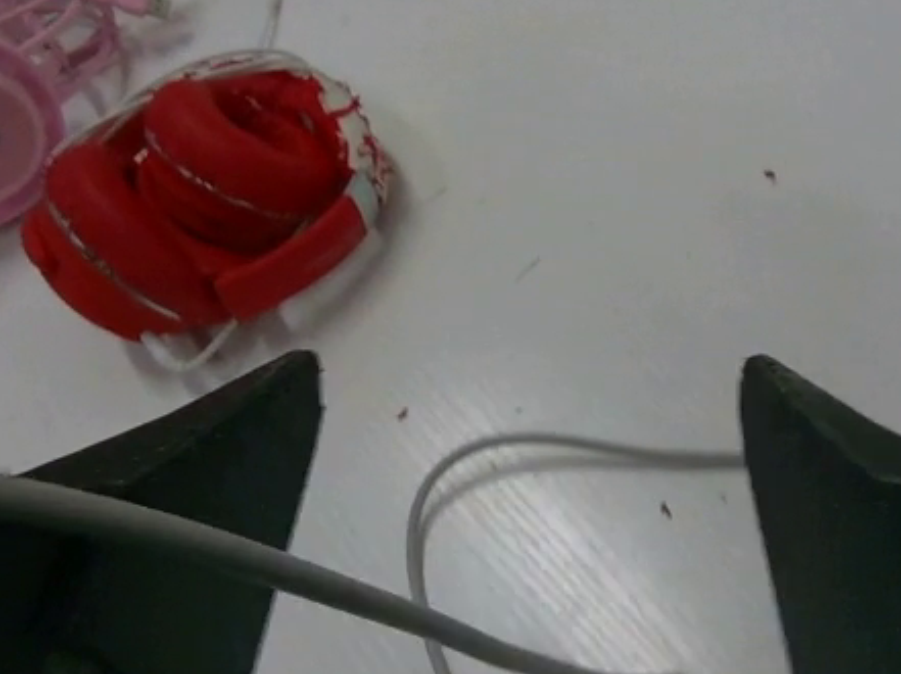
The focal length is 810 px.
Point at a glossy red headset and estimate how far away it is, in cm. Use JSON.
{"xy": [238, 178], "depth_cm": 31.3}
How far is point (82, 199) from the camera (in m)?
0.297
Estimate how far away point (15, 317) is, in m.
0.377
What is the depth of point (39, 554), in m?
0.070
